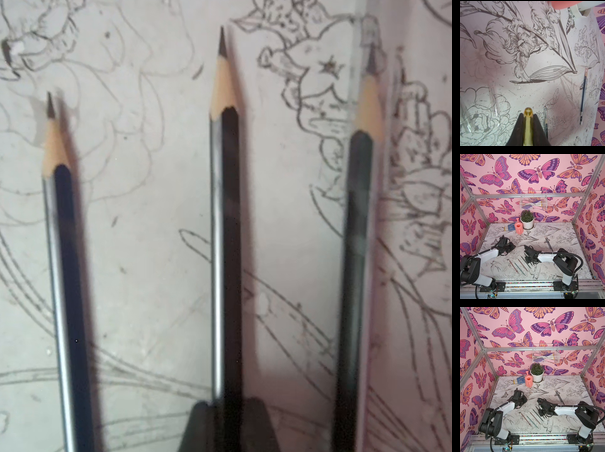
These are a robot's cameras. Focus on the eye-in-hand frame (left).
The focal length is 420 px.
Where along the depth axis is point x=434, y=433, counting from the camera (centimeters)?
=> 9.5 centimeters
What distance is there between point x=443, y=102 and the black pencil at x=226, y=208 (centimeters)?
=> 5.3 centimeters
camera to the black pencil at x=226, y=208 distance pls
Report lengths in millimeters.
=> 100 millimeters
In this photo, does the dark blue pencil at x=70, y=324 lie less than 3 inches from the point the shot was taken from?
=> no
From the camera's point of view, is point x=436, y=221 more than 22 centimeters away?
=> no
